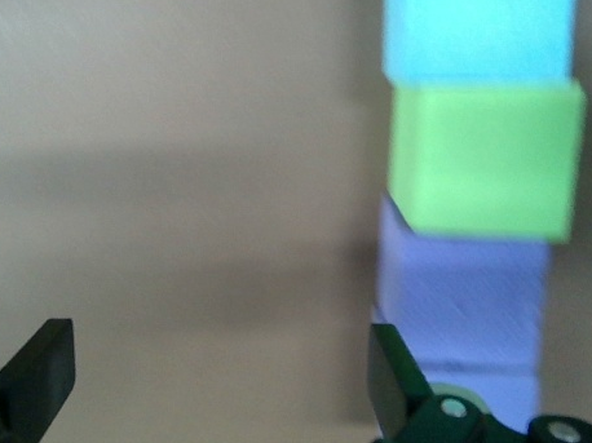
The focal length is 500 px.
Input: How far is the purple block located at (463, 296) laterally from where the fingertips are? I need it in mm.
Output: 98mm right
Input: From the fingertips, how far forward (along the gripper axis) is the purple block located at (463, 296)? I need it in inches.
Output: 1.7in
